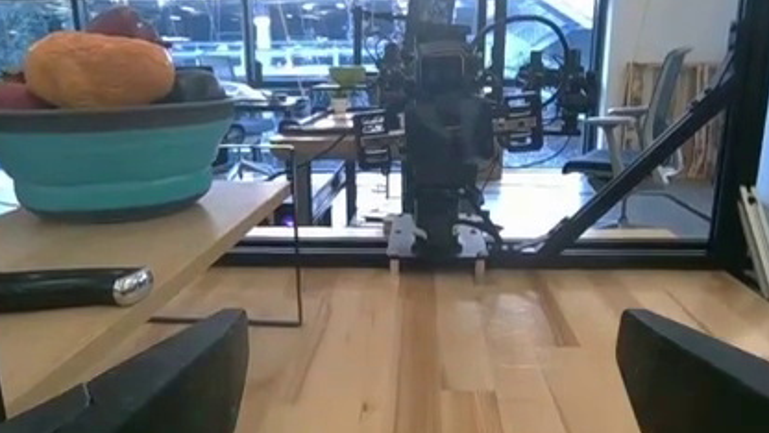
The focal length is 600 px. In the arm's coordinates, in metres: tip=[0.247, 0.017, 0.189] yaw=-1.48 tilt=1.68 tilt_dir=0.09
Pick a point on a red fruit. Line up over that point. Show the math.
Red fruit: at (6, 97)
Where the gripper would land: below the image
Error right in the image: about -0.258 m
Error up in the image: about 0.289 m
Image right, in the arm's axes = (cos(yaw), sin(yaw)) = (cos(-1.48), sin(-1.48)) = (0.091, -0.996)
Image up, in the arm's axes = (-sin(yaw), cos(yaw)) = (0.996, 0.091)
Move = error right * image right + error up * image up = -0.258 * (0.091, -0.996) + 0.289 * (0.996, 0.091) = (0.264, 0.283) m
New position = tip + move = (0.247, 0.017) + (0.264, 0.283) = (0.511, 0.300) m
Distance to move = sqrt(0.264^2 + 0.283^2) = 0.387 m
Lined up before moving (within 0.02 m)? 0.387 >= 0.02, so no
